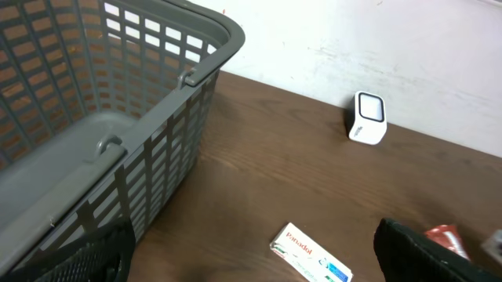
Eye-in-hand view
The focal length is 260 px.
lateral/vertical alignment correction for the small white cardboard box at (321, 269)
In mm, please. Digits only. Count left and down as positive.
(-107, 277)
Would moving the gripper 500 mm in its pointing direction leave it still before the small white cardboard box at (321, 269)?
No
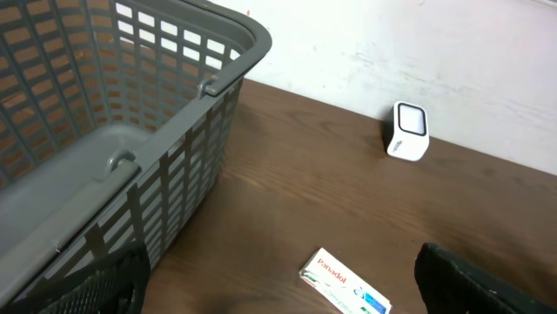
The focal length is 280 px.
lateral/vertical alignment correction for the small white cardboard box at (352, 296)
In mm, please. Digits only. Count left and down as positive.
(-101, 274)
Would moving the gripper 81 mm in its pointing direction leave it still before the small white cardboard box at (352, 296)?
Yes
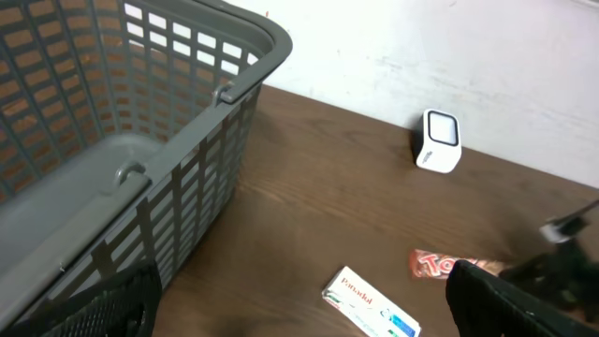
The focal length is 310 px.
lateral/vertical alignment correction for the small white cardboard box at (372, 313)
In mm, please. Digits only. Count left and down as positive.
(-93, 271)
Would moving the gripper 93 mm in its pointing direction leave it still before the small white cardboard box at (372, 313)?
Yes
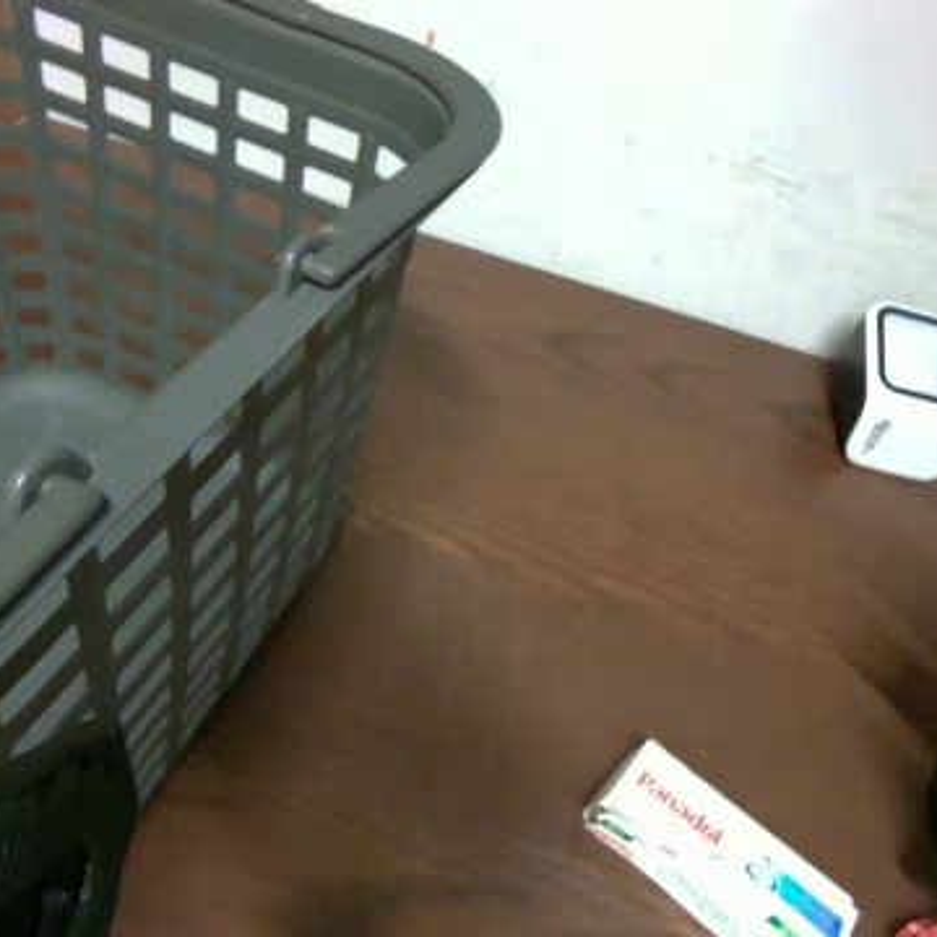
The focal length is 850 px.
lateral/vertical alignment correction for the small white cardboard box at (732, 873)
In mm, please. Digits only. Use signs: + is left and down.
(-97, 272)
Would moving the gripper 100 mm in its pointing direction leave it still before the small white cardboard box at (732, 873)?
Yes
